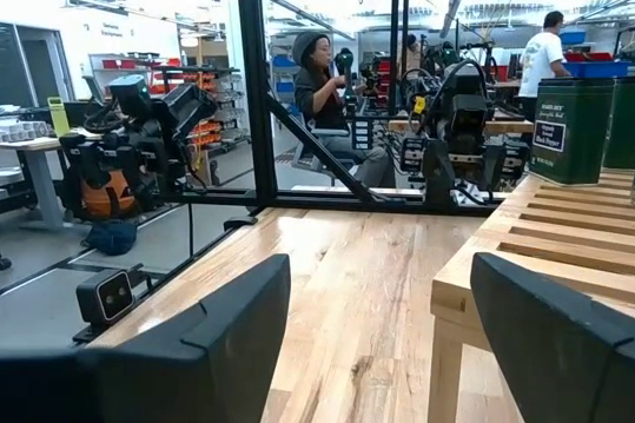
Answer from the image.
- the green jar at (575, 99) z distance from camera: 0.28 m.
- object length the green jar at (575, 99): 0.08 m.
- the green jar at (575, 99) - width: 0.05 m.
